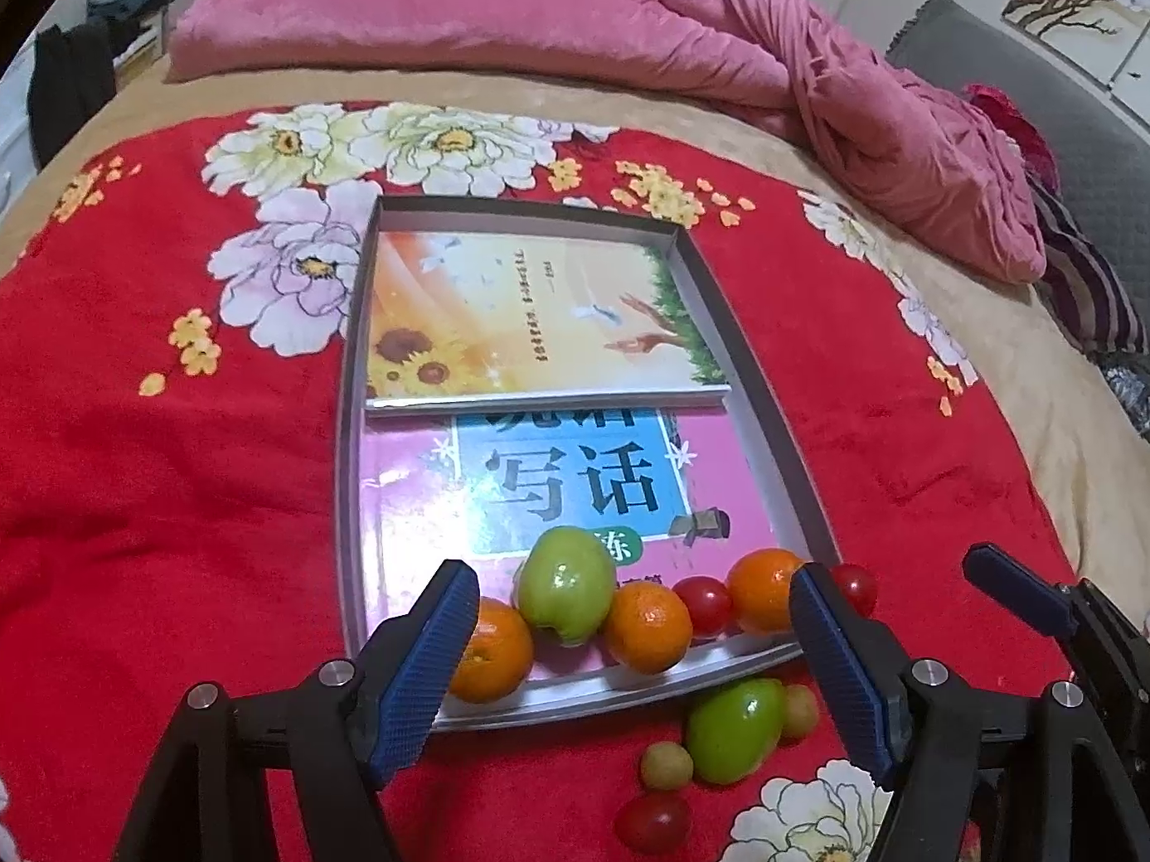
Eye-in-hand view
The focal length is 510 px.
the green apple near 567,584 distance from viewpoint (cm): 18
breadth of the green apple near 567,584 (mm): 36
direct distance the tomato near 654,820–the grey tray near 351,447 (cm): 20
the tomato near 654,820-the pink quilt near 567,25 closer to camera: tomato
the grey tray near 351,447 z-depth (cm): 20
